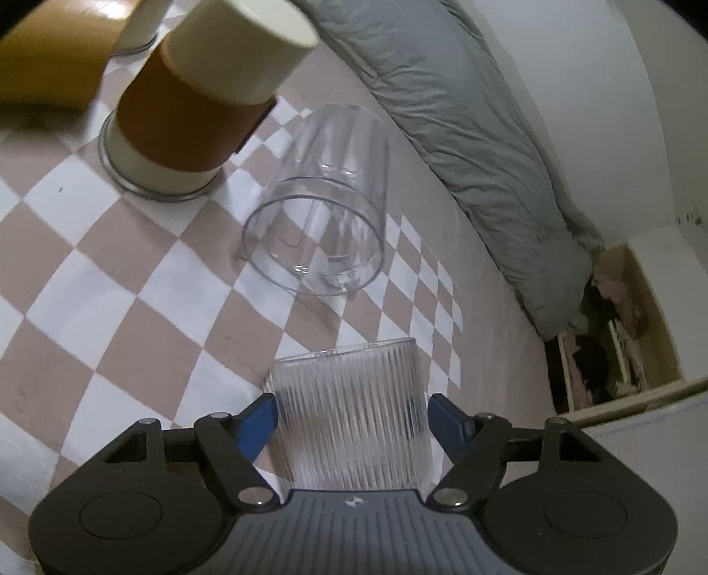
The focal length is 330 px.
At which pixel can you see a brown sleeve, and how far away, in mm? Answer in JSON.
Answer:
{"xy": [190, 115], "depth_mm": 102}

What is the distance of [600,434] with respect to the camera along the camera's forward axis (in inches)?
38.13

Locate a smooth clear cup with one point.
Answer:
[322,212]

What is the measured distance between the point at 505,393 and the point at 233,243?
28.54 inches

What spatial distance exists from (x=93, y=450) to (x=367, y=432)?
117mm

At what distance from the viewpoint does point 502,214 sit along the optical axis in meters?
0.917

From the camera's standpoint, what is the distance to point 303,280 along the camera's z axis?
20.8cm

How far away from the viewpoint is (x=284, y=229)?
8.05 inches

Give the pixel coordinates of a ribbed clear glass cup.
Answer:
[354,416]

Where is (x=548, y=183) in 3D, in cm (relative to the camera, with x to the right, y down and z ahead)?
(71.8, -51.9, 99.9)

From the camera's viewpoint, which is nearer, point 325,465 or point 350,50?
point 325,465

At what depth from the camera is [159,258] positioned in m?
0.135

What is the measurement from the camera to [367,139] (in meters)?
0.196

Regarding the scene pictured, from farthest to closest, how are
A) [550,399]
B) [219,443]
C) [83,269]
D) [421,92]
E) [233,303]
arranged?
[550,399] → [421,92] → [233,303] → [83,269] → [219,443]

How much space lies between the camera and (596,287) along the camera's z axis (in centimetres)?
123.0

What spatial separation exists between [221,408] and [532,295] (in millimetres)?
1196

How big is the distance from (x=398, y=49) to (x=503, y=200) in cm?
54.7

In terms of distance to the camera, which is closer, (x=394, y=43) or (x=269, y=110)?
(x=269, y=110)

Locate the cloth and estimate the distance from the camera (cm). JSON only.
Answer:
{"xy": [110, 265], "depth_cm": 11.5}

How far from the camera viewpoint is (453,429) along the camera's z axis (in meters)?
0.114

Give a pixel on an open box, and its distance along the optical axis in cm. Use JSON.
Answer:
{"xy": [620, 332], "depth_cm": 110.2}

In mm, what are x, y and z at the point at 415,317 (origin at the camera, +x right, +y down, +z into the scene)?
(58, -6, 309)
